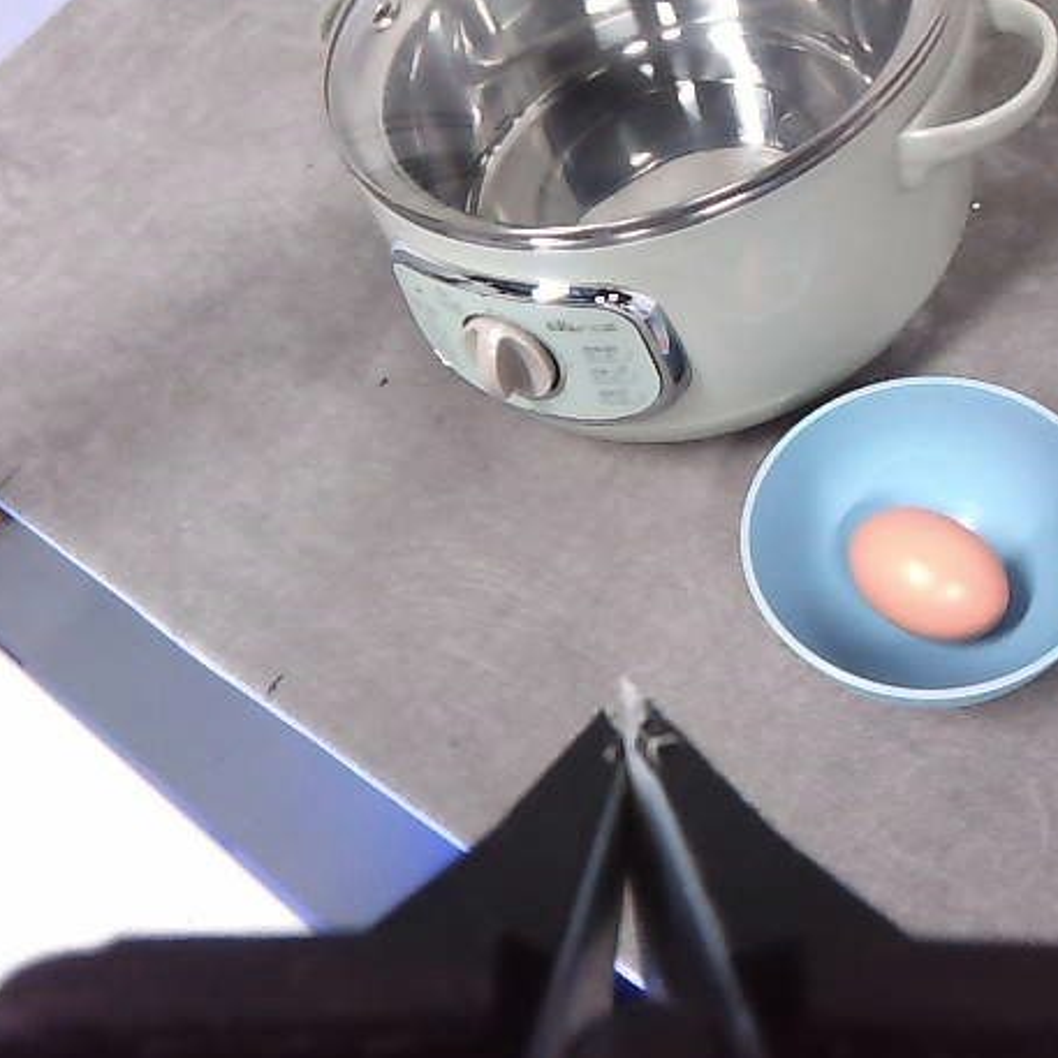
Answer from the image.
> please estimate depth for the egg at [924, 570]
358 mm
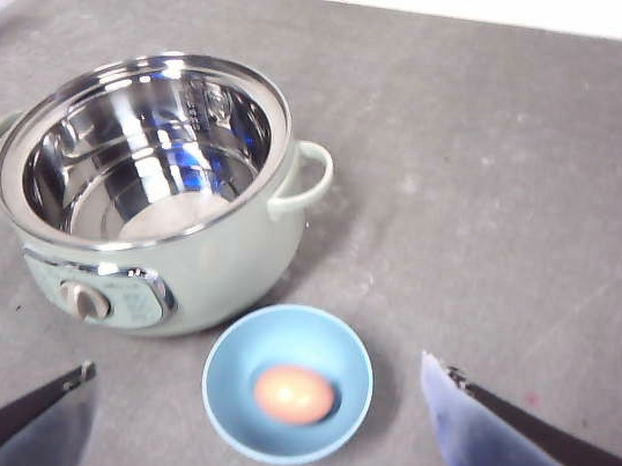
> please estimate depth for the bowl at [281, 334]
412 mm
